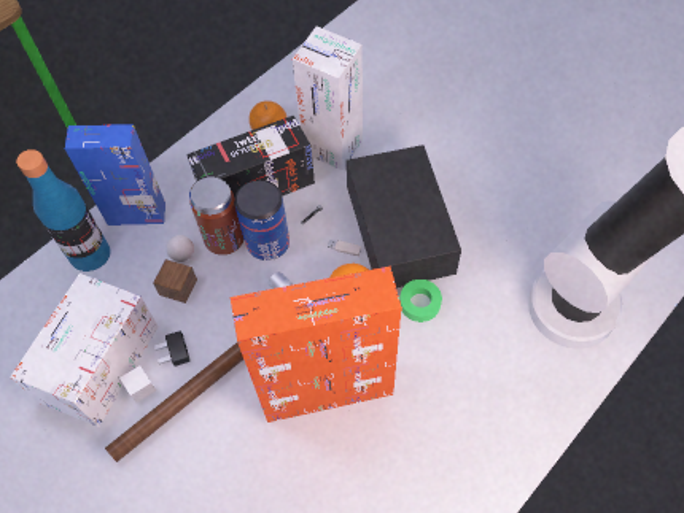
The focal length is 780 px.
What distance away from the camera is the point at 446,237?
112.1 centimetres

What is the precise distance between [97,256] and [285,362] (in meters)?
0.414

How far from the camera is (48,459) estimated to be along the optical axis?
41.55 inches

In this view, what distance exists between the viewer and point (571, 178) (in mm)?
1257

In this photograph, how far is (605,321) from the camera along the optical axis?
1.091 meters

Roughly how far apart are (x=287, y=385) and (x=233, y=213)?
0.286 metres

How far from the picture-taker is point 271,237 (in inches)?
44.77

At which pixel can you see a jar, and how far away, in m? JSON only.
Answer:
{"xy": [217, 215], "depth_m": 1.107}

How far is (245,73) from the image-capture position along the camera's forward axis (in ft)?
8.229

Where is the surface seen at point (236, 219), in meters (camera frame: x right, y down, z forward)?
(-0.150, -0.052, 1.147)

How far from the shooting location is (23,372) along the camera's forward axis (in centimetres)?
101.2

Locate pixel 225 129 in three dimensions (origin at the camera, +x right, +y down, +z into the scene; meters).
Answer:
(-0.188, -0.207, 1.319)

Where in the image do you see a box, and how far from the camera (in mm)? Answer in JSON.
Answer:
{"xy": [116, 173], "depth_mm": 1117}

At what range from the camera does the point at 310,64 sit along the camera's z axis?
1.100 m

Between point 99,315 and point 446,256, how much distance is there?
0.473 m
